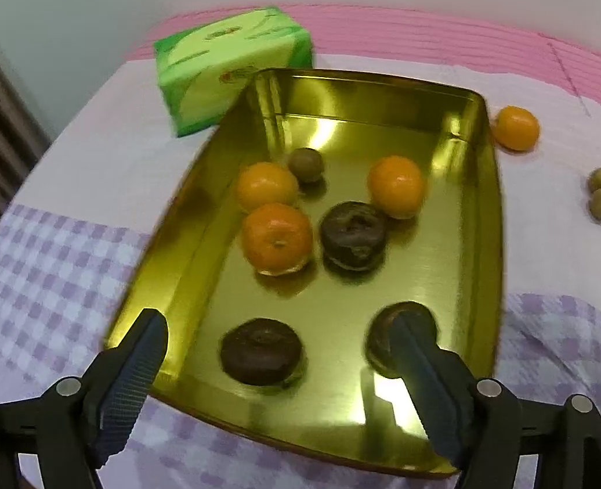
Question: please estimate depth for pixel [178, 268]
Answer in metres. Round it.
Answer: 0.20

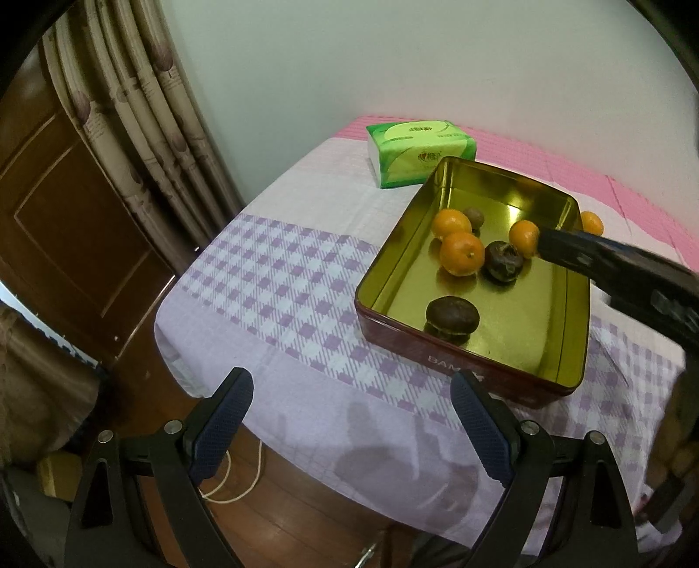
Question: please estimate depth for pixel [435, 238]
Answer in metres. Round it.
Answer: 0.27

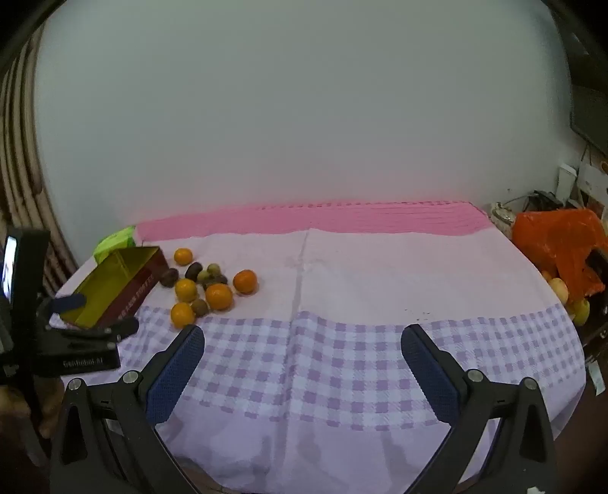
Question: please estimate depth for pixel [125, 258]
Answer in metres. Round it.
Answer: 0.45

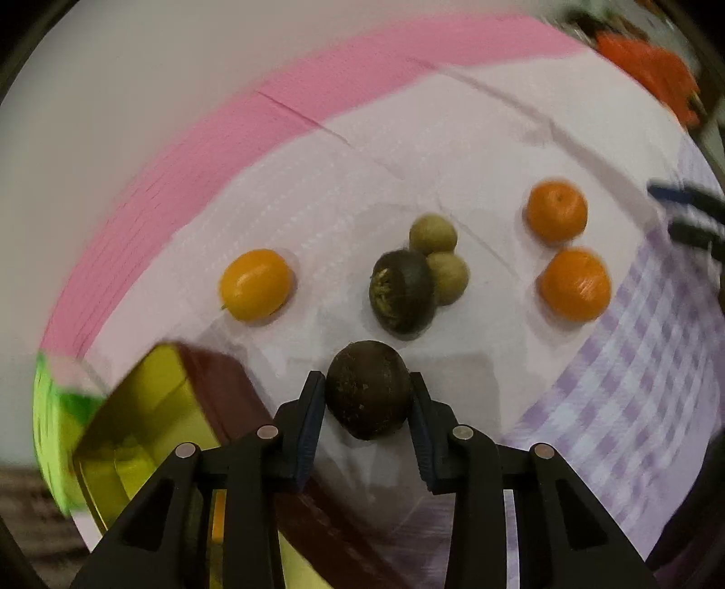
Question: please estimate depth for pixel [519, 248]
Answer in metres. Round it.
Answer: 0.15

